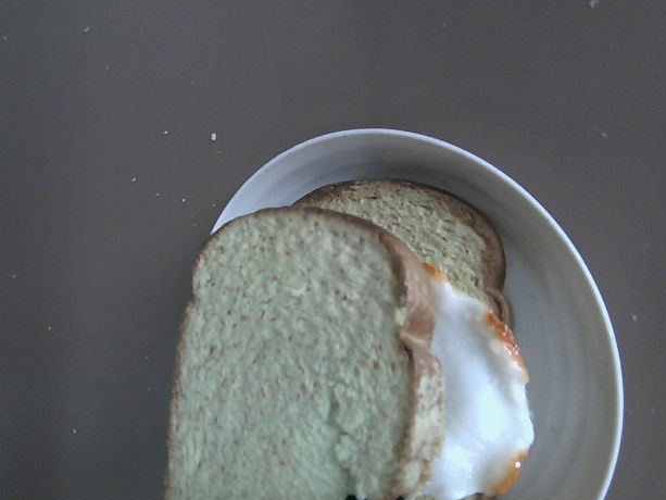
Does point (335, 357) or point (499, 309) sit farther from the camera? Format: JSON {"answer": "point (499, 309)"}
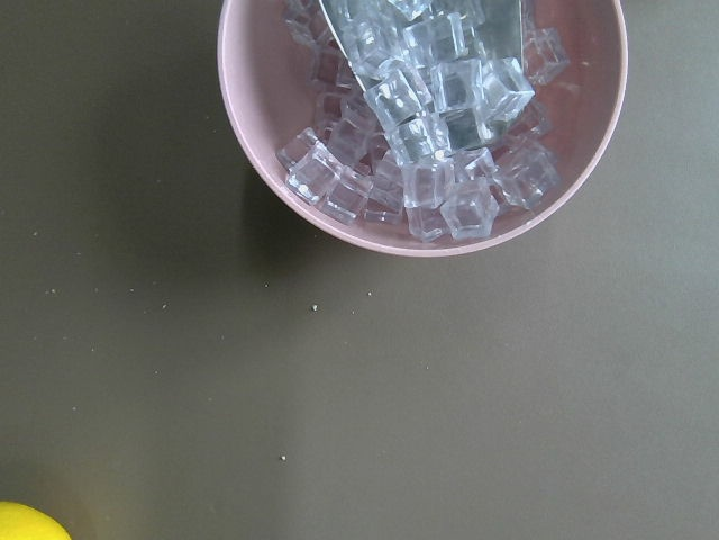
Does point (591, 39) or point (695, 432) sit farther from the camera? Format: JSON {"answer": "point (695, 432)"}
